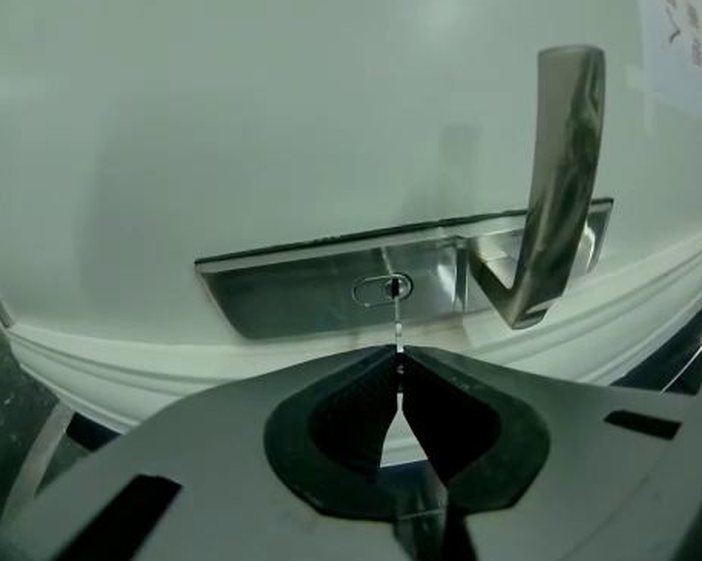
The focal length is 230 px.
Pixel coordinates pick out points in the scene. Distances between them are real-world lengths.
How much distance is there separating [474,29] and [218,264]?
0.650 feet

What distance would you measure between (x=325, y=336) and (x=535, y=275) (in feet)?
0.468

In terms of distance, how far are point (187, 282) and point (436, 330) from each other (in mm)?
182

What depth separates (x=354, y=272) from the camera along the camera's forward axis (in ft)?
0.453

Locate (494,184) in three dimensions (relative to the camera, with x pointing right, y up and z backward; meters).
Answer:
(0.082, 0.054, -0.109)

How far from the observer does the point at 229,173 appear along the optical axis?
111 mm

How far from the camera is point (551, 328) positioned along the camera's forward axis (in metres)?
0.146

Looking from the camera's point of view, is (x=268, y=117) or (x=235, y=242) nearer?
(x=268, y=117)

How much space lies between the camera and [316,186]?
0.115 metres

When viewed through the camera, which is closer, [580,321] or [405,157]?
[405,157]

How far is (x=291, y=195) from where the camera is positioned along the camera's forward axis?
0.386 ft

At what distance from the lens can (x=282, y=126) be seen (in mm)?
97

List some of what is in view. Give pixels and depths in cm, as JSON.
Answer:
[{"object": "thin key", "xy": [397, 325], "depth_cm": 16.1}, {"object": "handle", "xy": [561, 192], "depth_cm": 5.8}, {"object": "plate", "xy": [299, 293], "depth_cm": 14.9}]

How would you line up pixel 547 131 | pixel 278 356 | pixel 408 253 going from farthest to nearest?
pixel 278 356 > pixel 408 253 > pixel 547 131

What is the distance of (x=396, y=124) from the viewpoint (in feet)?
0.311

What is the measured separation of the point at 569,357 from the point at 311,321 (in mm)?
224

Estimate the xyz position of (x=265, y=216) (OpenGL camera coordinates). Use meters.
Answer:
(-0.048, 0.034, -0.125)

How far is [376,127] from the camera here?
0.096m
